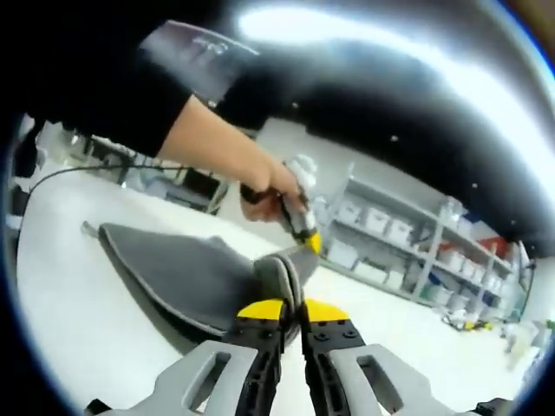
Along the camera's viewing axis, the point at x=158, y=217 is 0.42m out.
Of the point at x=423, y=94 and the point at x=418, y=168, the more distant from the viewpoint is the point at x=418, y=168.
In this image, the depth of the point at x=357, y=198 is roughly 2.71m.
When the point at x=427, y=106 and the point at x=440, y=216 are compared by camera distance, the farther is the point at x=440, y=216.
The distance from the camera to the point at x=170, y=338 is 0.10m.
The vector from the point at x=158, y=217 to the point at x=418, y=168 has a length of 3.43m.
